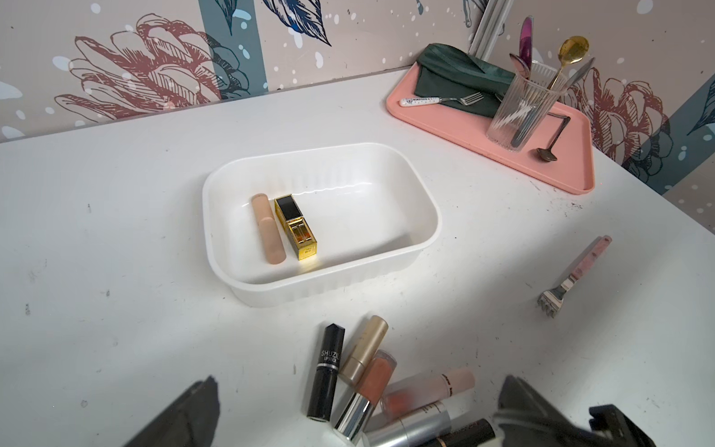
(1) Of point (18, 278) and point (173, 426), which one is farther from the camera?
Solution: point (18, 278)
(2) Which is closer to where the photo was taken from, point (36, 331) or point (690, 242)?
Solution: point (36, 331)
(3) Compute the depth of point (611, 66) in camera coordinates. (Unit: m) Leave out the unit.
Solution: 0.593
